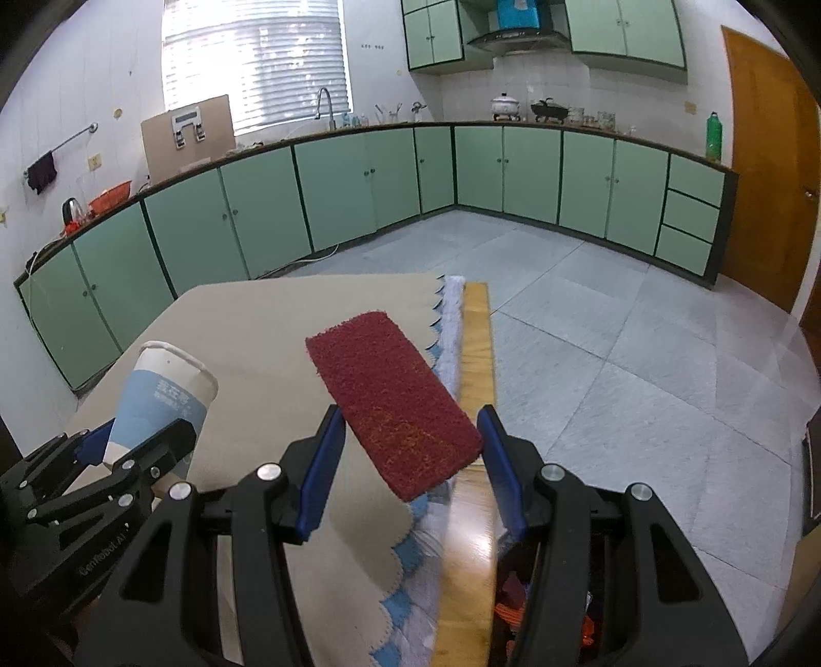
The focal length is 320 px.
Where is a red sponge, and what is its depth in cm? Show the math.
Pixel: (393, 398)
Opposite edges: (350, 426), (434, 373)
Span in the image = sqrt((434 - 350)**2 + (426 - 373)**2) = 99 px
Actual span ~ 3.9 cm
Distance = focal length * actual span / span in the image = 320 * 3.9 / 99 = 12.6 cm
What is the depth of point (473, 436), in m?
0.108
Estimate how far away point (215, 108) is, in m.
1.127
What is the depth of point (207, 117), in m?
1.124
